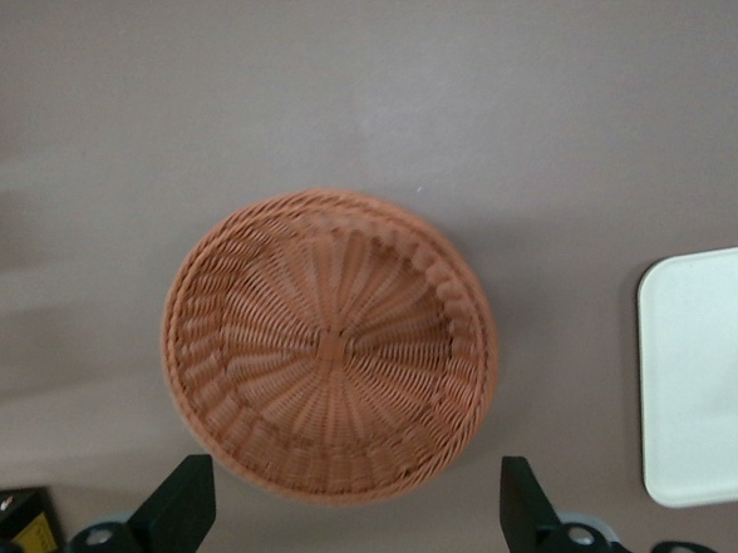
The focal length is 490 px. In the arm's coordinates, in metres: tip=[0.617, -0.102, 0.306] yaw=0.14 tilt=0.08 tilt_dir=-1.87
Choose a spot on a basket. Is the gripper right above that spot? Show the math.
Basket: at (330, 345)
Where the gripper would land: (393, 289)
Error right in the image ≈ -0.060 m
Error up in the image ≈ -0.055 m
Image right, in the arm's axes = (cos(yaw), sin(yaw)) = (cos(0.14), sin(0.14)) = (0.990, 0.140)
Image up, in the arm's axes = (-sin(yaw), cos(yaw)) = (-0.140, 0.990)
Move = error right * image right + error up * image up = -0.060 * (0.990, 0.140) + (-0.055) * (-0.140, 0.990) = (-0.052, -0.063) m
New position = tip + move = (0.617, -0.102) + (-0.052, -0.063) = (0.565, -0.165) m
Distance to move = sqrt((-0.052)^2 + (-0.063)^2) = 0.082 m
Lined up (within 0.02 m)? 0.082 >= 0.02, so no
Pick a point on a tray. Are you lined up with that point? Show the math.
Tray: at (708, 376)
Where the gripper would land: (393, 289)
Error right in the image ≈ 0.306 m
Error up in the image ≈ -0.092 m
Image right, in the arm's axes = (cos(yaw), sin(yaw)) = (cos(0.14), sin(0.14)) = (0.990, 0.140)
Image up, in the arm's axes = (-sin(yaw), cos(yaw)) = (-0.140, 0.990)
Move = error right * image right + error up * image up = 0.306 * (0.990, 0.140) + (-0.092) * (-0.140, 0.990) = (0.316, -0.048) m
New position = tip + move = (0.617, -0.102) + (0.316, -0.048) = (0.933, -0.150) m
Distance to move = sqrt(0.316^2 + (-0.048)^2) = 0.320 m
Lined up (within 0.02 m)? 0.320 >= 0.02, so no
